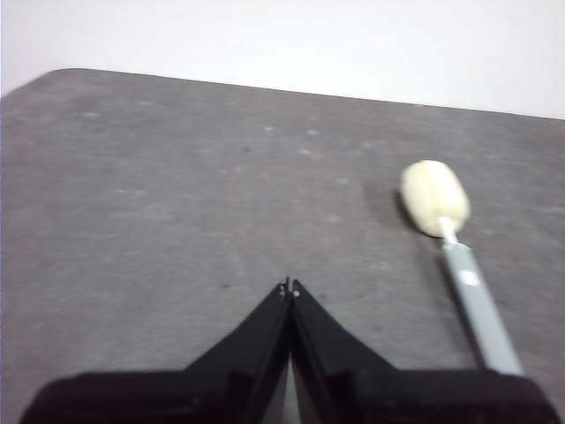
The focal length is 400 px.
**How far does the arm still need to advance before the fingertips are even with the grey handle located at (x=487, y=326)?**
Roughly 11.8 cm.

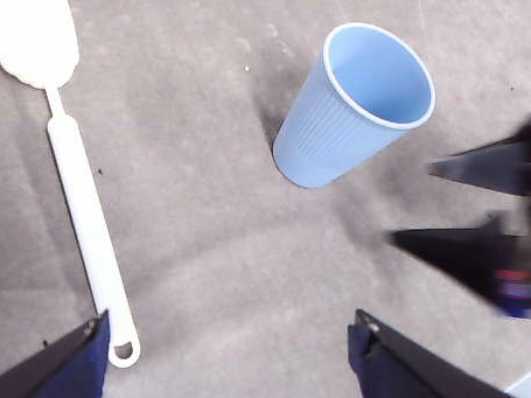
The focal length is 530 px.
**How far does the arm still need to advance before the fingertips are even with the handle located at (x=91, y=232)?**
Roughly 19.0 cm.

